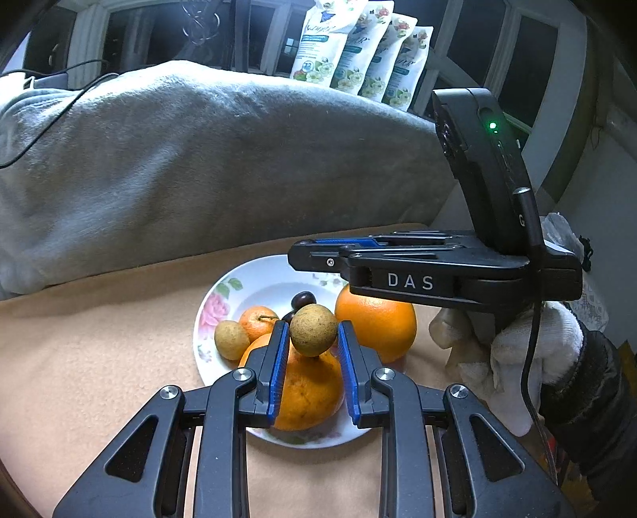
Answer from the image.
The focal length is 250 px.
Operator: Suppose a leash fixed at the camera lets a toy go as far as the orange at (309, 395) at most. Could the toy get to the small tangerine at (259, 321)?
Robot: no
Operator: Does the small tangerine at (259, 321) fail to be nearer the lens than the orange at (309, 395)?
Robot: yes
